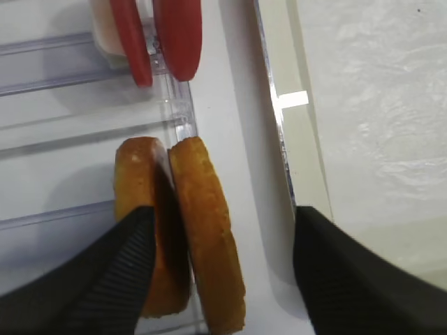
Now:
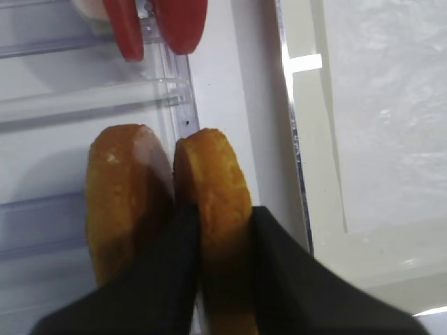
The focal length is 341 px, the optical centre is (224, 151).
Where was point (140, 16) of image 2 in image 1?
[149, 52]
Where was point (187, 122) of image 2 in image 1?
hidden
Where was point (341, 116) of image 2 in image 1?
[324, 130]
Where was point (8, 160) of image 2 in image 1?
[36, 176]
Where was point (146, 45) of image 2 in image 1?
[154, 76]
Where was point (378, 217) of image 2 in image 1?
[364, 221]
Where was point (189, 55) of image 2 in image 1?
[190, 82]
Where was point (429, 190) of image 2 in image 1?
[409, 195]
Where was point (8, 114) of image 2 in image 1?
[38, 137]
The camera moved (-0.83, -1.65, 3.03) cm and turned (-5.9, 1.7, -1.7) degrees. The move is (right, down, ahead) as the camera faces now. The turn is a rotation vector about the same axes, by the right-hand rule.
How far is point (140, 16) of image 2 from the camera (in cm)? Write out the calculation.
Same point in image 1: (149, 52)
Lens distortion: small
Corrected for the turn = (149, 52) rotated by (5.9, -1.7, 1.7) degrees = (139, 9)
Parallax in y = 9 - 16 = -7 px, too small to triangulate
Estimated depth ~ 20.6 cm
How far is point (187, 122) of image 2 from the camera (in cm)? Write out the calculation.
Same point in image 1: hidden, so can't triangulate
Estimated depth ~ 21.8 cm
